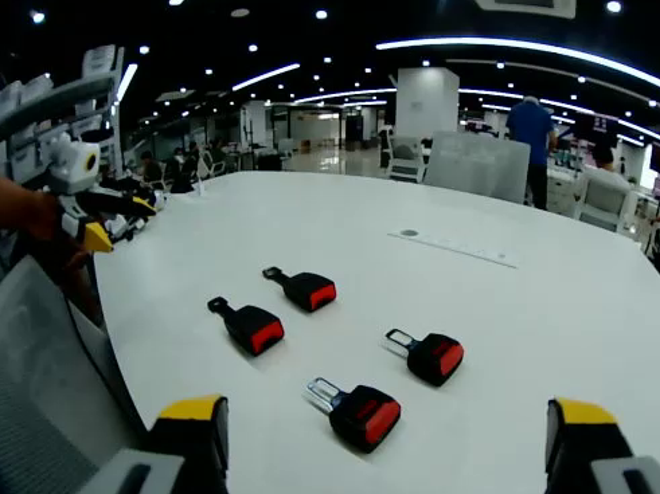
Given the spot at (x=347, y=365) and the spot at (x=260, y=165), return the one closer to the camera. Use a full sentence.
When the spot at (x=347, y=365) and the spot at (x=260, y=165) are compared by distance to the camera, the closer is the spot at (x=347, y=365).
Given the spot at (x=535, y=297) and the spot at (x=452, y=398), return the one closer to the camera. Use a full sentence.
When the spot at (x=535, y=297) and the spot at (x=452, y=398) are compared by distance to the camera, the closer is the spot at (x=452, y=398).
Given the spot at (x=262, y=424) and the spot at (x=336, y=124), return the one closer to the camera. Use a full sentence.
When the spot at (x=262, y=424) and the spot at (x=336, y=124) are compared by distance to the camera, the closer is the spot at (x=262, y=424).
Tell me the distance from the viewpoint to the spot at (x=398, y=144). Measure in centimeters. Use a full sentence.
The camera sees the spot at (x=398, y=144) at a depth of 322.3 centimeters.
